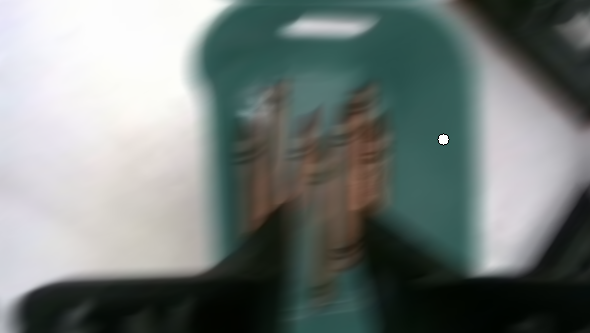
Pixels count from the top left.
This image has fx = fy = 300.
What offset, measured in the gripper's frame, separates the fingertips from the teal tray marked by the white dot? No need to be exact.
5 cm to the right / 2 cm up / 3 cm forward

